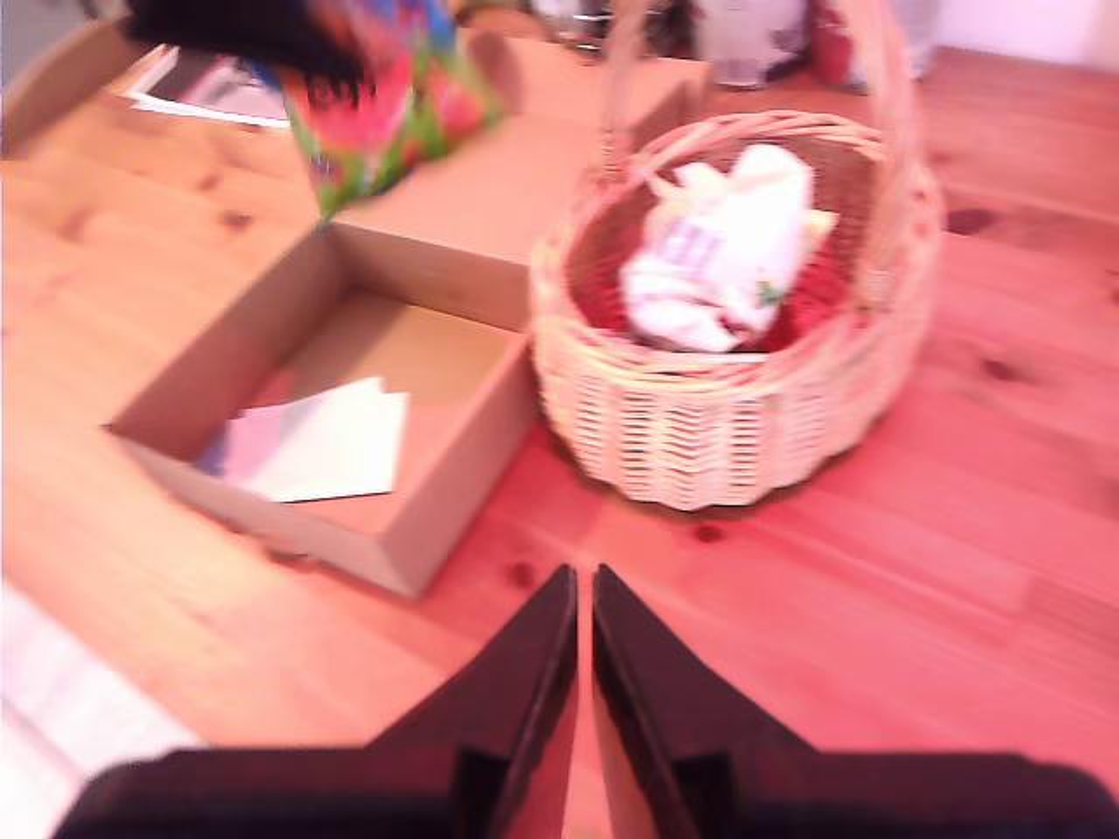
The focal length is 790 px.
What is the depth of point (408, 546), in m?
0.39
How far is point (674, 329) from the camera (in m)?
0.36
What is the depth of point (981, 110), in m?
0.61
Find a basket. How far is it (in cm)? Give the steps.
Position in the image: (686, 429)
Endpoints: (534, 258), (935, 252)
Apparent size = sqrt((935 - 534)^2 + (258 - 252)^2) = 401 px
Actual size: about 19.0 cm
Depth = focal length * actual size / apparent size = 790 * 19.0 / 401 = 37.4 cm
